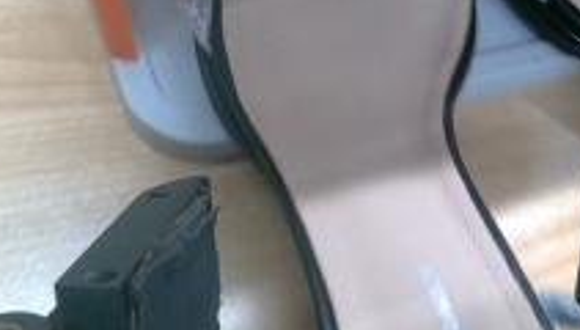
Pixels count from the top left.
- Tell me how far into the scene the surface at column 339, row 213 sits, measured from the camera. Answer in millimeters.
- approx. 134 millimetres
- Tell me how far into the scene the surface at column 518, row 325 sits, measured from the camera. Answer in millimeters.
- approx. 120 millimetres
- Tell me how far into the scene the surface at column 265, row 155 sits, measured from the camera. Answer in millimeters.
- approx. 144 millimetres
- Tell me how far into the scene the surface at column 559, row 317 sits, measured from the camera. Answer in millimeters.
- approx. 175 millimetres
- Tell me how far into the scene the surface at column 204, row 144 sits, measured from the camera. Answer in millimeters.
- approx. 170 millimetres
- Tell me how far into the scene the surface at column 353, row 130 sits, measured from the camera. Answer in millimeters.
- approx. 152 millimetres
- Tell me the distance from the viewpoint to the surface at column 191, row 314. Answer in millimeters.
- approx. 93 millimetres
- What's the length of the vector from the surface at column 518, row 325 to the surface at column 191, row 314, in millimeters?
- approx. 70 millimetres
